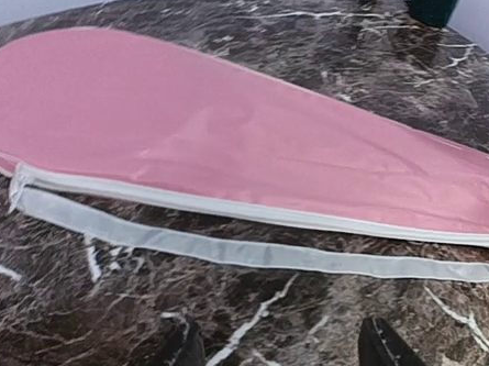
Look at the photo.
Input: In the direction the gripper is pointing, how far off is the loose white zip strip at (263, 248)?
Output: About 13.7 cm along the axis.
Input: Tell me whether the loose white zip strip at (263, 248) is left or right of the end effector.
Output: Easy: left.
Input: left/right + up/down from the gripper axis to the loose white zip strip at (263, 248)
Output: The gripper should go 1.1 cm to the left and 8.4 cm down.
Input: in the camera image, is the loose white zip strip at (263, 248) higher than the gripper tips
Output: Yes.
